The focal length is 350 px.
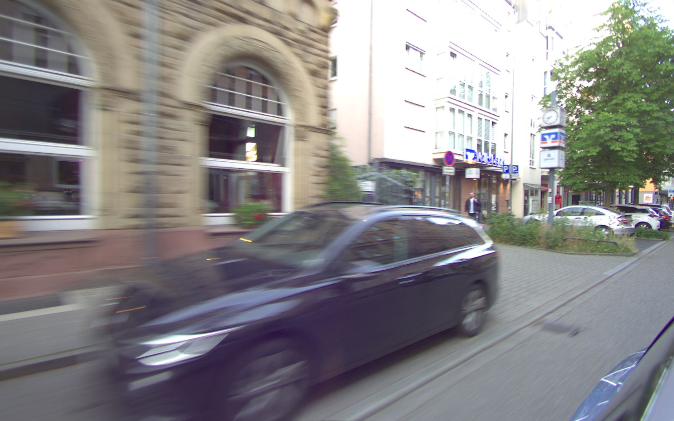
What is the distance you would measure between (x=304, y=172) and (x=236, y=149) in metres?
3.52

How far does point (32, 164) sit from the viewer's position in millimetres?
8198

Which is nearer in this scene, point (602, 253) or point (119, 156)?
point (119, 156)

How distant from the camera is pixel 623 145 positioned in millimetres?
14244

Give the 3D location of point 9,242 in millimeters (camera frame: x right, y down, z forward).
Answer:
(-3794, 413, 4091)

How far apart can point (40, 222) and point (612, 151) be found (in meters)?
21.6

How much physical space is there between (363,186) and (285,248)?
4.33m

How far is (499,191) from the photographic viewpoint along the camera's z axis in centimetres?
2381

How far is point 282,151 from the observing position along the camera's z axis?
747 cm

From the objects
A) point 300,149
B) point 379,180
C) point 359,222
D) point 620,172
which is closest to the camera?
point 359,222

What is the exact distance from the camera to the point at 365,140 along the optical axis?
55.9 ft

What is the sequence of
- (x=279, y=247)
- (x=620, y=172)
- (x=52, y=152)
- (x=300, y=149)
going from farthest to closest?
1. (x=620, y=172)
2. (x=300, y=149)
3. (x=52, y=152)
4. (x=279, y=247)

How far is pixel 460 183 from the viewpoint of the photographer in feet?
67.7

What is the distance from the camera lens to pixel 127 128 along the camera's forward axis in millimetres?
4949

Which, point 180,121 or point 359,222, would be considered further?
point 180,121

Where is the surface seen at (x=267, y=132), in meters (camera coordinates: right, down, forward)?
(-1.34, -1.47, 7.20)

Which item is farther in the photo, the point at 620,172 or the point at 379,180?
the point at 620,172

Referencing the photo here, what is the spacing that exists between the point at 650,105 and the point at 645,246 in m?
6.28

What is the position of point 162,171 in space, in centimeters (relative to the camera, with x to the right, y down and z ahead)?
(-255, -51, 524)

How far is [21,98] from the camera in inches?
319

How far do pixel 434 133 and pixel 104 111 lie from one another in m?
16.4

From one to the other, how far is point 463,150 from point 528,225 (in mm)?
7460

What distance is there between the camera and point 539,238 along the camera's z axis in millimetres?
11630
